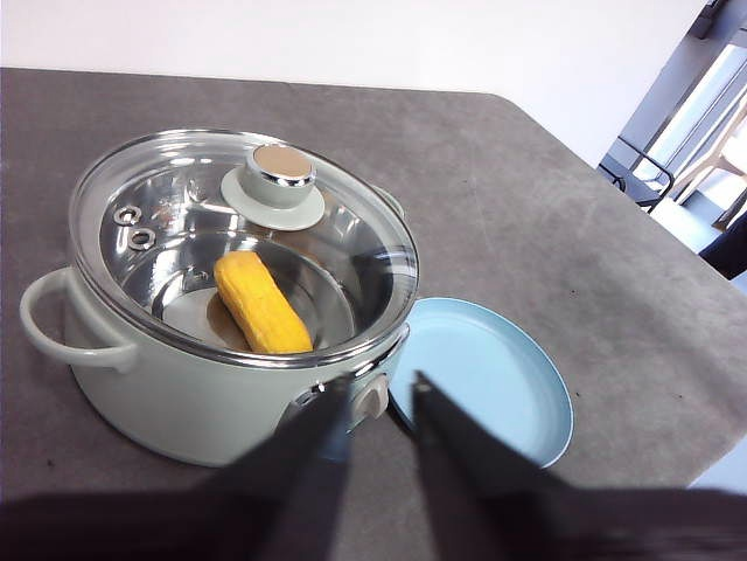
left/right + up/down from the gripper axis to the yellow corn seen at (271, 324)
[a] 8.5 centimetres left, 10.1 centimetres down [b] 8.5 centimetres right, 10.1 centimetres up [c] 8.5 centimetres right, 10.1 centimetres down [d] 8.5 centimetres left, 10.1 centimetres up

a

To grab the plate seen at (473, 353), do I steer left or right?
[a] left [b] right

b

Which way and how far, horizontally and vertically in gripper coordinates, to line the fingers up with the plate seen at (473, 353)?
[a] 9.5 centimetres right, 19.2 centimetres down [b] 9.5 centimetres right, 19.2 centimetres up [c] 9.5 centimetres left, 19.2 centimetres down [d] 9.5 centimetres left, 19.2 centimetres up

a

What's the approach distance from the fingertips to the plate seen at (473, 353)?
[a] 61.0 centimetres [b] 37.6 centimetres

b

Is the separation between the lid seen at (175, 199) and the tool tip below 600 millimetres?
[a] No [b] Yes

b

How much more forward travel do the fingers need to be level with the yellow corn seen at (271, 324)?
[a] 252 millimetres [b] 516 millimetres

a

